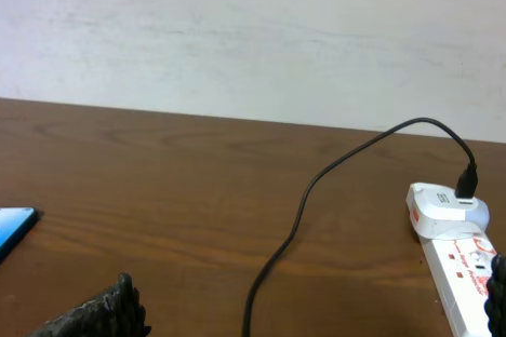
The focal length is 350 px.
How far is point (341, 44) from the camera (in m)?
0.550
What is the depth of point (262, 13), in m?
0.534
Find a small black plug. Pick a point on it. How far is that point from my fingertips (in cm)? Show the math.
Where the fingertips would meet: pixel (303, 305), depth ≈ 9.5 cm
Small black plug: pixel (466, 184), depth ≈ 33.6 cm
Forward = object depth - fingertip depth = 33.6 - 9.5 = 24.1 cm
Right of the fingertips ≈ 15.7 cm
Down from the fingertips ≈ -2.7 cm
Distance = sqrt(forward^2 + right^2 + down^2) = sqrt(24.1^2 + 15.7^2 + (-2.7)^2) = 28.9 cm
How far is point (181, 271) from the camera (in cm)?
31.5
